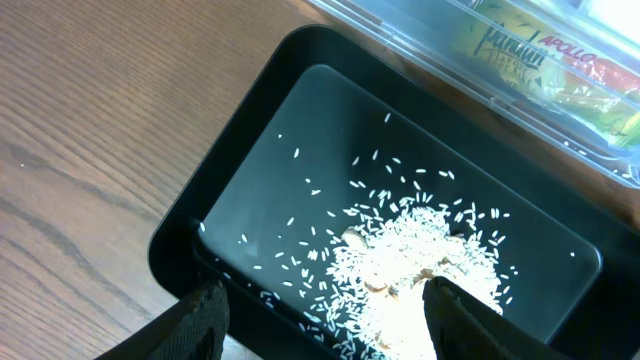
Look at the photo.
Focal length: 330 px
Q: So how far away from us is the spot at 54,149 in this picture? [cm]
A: Around 24.3 centimetres.
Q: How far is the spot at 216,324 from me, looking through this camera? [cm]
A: Around 8.7 centimetres.
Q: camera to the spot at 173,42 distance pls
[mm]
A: Around 237 millimetres.
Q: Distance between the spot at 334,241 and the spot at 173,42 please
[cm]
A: Around 18.7 centimetres.
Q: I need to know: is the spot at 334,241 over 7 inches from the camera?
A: Yes.
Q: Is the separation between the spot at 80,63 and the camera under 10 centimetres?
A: No.
